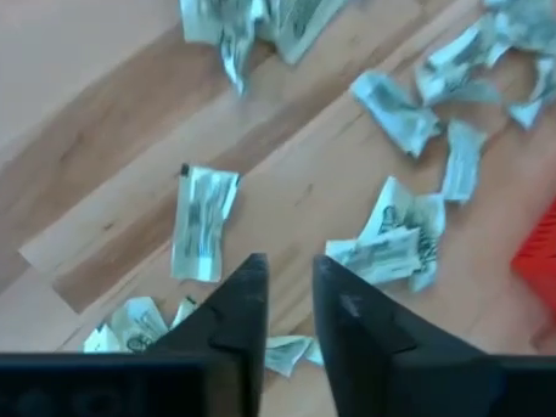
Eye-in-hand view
please estimate depth for the surface at x=71, y=162
[millimetres] No need to be exact.
Answer:
194 millimetres.
Looking at this photo, what's the depth of the surface at x=511, y=209? [millimetres] No need to be exact.
Answer:
284 millimetres.
I'd like to know which is nearer the camera: the surface at x=346, y=328 or the surface at x=521, y=114.
Answer:
The surface at x=346, y=328.
